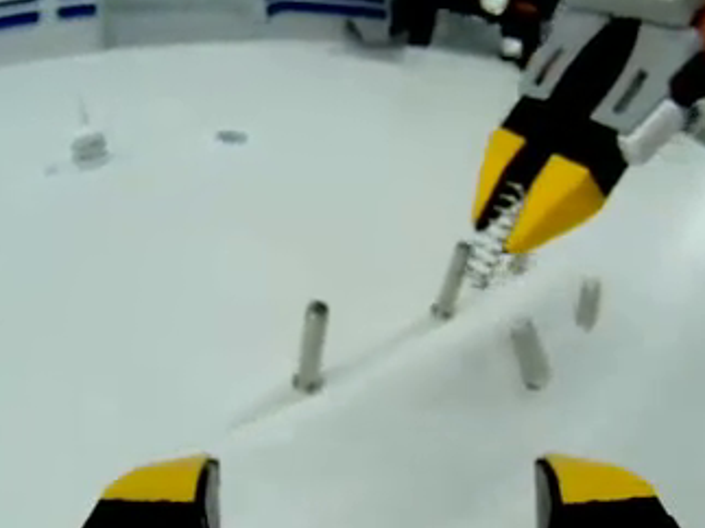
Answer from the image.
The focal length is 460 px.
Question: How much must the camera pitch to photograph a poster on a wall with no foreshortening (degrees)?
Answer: 36

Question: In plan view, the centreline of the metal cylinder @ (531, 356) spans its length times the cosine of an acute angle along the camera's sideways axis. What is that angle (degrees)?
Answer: 90

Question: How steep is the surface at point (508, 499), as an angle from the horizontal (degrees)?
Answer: 0

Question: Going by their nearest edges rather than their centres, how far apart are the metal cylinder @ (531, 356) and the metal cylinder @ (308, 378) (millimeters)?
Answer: 131

